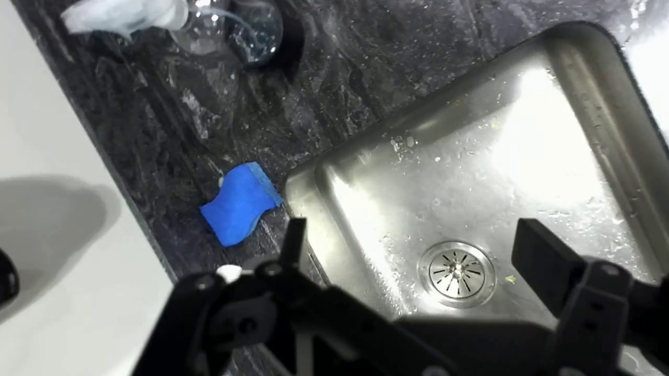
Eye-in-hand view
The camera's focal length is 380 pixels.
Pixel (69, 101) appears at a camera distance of 46.0 cm.
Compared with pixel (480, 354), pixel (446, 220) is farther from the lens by 49.4 cm.
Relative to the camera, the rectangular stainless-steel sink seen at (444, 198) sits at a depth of 56.8 cm.
